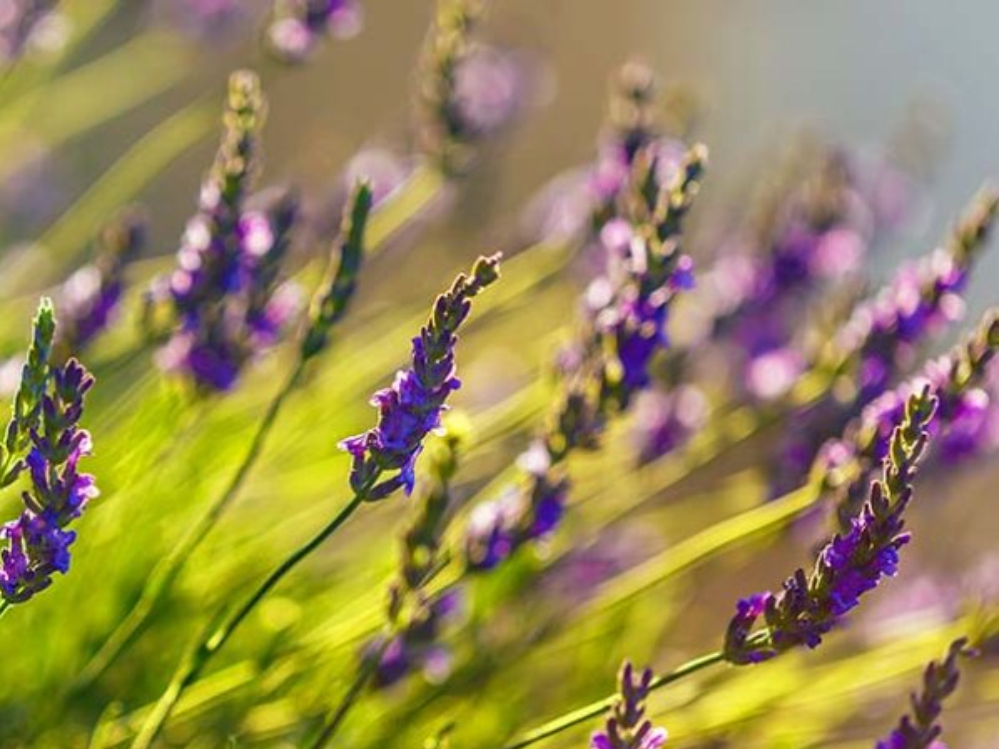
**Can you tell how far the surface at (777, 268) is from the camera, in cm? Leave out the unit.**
67.3

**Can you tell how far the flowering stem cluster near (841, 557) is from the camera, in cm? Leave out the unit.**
44.5

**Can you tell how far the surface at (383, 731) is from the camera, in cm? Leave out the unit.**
59.0

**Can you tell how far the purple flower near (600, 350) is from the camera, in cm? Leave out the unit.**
52.1

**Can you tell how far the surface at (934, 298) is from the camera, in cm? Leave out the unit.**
54.8

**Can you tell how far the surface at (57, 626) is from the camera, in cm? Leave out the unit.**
63.0

